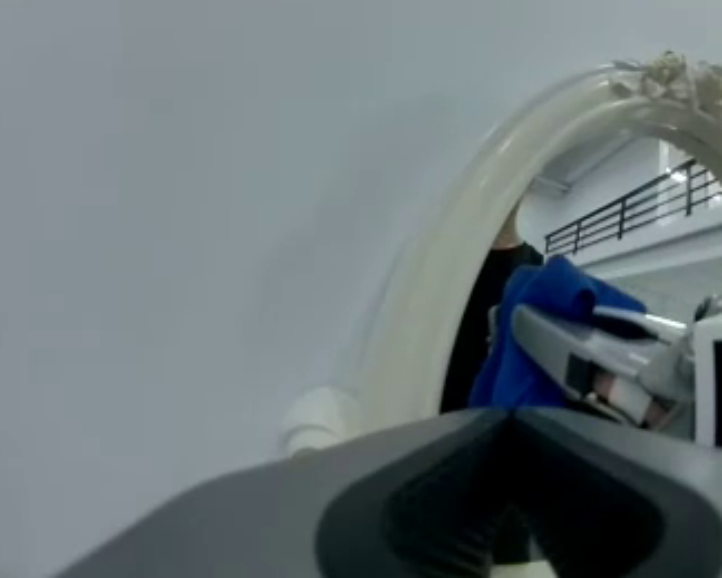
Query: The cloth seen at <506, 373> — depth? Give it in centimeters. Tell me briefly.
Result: From where the picture was taken, the cloth seen at <506, 373> is about 20.5 centimeters away.
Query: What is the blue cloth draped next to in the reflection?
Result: A grey and white gripper device
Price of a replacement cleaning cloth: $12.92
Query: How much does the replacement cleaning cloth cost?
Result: The replacement cleaning cloth costs $12.92.
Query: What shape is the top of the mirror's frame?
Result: Curved, like an arch
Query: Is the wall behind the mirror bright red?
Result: No, the wall is a pale grey-blue.
